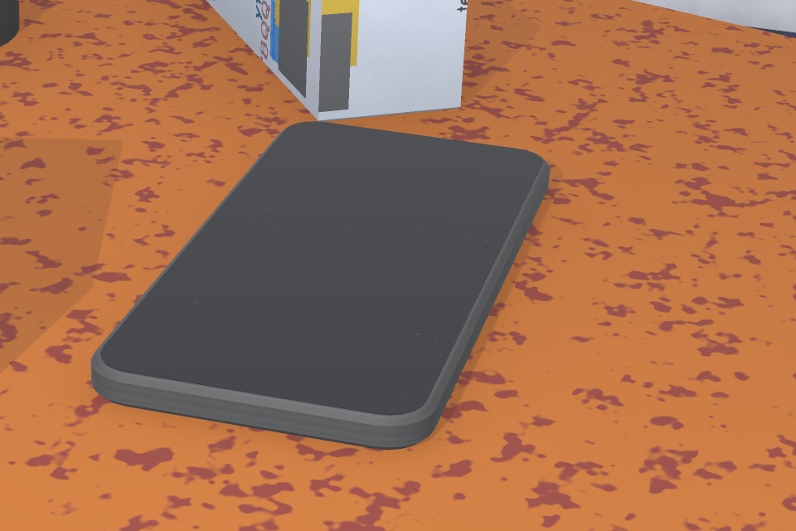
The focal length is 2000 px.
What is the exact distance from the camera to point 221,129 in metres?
0.571

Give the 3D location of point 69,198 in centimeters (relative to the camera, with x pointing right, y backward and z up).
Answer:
(-8.6, -52.1, 1.7)

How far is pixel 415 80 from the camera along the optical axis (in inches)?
23.00

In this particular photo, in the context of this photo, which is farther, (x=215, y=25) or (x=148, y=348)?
(x=215, y=25)

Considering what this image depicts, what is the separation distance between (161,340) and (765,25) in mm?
2860

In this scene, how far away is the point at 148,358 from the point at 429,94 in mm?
186

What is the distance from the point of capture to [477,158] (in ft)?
1.767

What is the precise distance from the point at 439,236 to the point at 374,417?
0.091 metres

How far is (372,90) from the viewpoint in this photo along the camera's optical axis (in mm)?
580

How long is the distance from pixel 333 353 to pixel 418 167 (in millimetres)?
109

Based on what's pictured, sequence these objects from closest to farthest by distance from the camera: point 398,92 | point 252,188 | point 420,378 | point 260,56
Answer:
point 420,378 → point 252,188 → point 398,92 → point 260,56

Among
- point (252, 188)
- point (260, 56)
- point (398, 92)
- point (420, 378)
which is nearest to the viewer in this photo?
point (420, 378)

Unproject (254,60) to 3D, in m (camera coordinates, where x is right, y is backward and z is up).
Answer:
(-0.045, -0.623, 0.064)

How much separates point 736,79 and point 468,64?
8.5 cm

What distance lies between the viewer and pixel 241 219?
19.49 inches

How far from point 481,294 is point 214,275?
6.2 centimetres

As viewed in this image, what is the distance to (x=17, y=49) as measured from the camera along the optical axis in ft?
2.042

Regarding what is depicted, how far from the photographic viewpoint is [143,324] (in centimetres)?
44.2

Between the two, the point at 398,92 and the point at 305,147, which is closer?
the point at 305,147

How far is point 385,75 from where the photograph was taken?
58.0 centimetres

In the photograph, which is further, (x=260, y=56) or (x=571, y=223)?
(x=260, y=56)

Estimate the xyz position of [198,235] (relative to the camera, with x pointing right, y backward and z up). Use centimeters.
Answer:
(-4.8, -48.5, 0.7)

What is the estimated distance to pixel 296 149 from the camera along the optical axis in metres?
0.538
